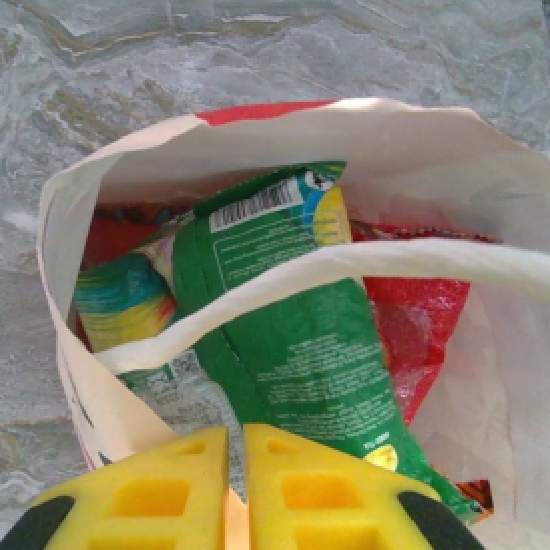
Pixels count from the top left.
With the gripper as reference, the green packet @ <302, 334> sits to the right.
